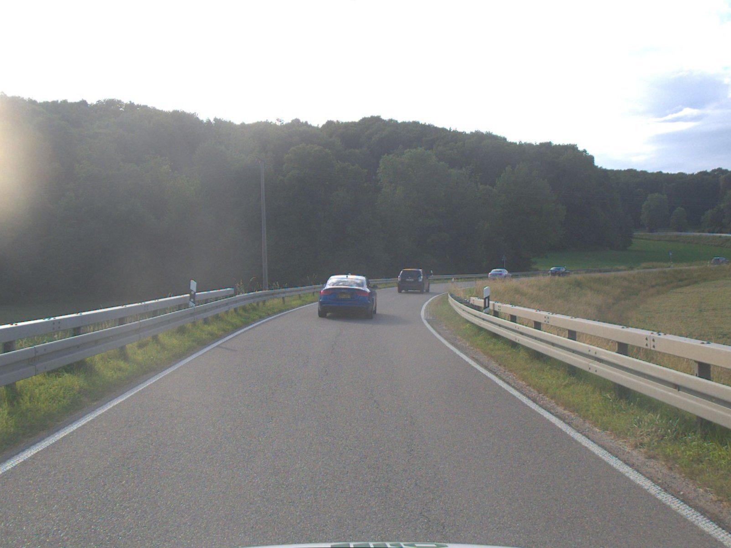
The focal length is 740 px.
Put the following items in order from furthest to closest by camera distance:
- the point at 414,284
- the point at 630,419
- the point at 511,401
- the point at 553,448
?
the point at 414,284
the point at 511,401
the point at 630,419
the point at 553,448

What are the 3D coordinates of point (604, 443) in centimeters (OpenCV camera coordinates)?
(238, 161, 741)

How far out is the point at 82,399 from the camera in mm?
8899

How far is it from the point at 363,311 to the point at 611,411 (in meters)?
15.1

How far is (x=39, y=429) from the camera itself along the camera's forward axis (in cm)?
739

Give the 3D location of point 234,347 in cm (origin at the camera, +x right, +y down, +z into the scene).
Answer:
(-274, 146, 1533)

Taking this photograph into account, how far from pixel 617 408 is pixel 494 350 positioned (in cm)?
663

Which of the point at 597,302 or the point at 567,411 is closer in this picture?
the point at 567,411

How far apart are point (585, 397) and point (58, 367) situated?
6.48 metres

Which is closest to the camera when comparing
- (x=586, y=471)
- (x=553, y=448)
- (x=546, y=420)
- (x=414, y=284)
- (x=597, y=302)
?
(x=586, y=471)

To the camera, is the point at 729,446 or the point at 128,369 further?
the point at 128,369

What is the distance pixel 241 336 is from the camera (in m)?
17.8

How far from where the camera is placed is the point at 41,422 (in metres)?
7.69

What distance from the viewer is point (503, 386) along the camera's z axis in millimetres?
10836

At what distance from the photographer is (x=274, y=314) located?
2539cm

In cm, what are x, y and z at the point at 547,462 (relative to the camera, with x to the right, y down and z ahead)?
(160, 158, 652)

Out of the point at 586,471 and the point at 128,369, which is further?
the point at 128,369

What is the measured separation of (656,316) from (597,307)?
9449 millimetres

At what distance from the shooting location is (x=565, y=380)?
34.7ft

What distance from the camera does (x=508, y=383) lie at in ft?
37.2

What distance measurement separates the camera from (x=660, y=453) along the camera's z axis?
21.9 ft

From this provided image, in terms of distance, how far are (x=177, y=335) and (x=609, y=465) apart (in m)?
11.1

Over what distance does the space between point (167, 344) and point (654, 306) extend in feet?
246
